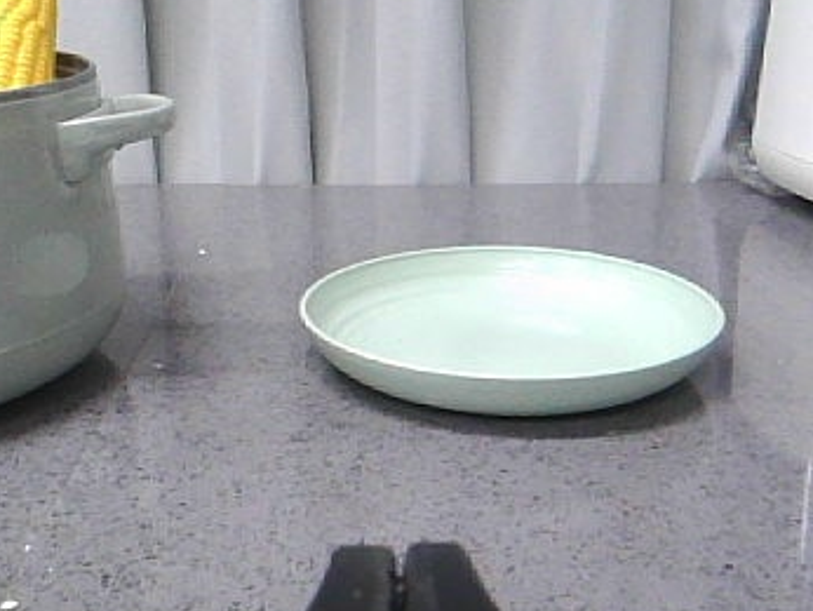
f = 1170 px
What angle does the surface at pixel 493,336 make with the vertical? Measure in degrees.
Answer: 88 deg
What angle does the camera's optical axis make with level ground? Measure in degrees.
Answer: 18 deg
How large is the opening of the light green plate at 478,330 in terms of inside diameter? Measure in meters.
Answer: 0.187 metres
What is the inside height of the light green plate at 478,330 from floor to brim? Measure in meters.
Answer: 0.024 metres
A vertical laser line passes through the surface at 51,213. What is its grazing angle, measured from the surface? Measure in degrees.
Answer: 2 deg
